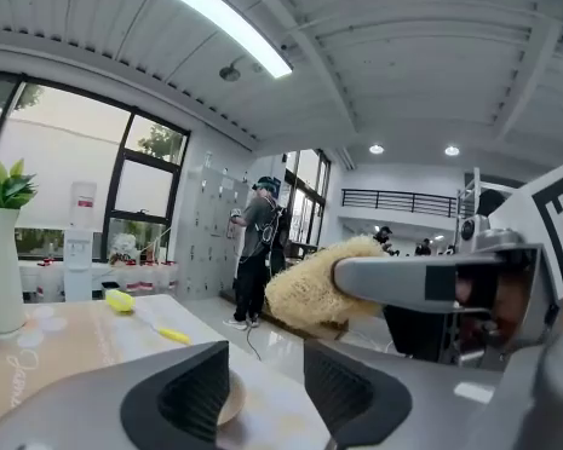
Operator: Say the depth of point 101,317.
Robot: 0.27 m
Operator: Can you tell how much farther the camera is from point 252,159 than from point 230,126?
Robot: 0.69 m
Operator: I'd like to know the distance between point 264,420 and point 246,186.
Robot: 3.01 m
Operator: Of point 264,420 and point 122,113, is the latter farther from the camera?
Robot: yes
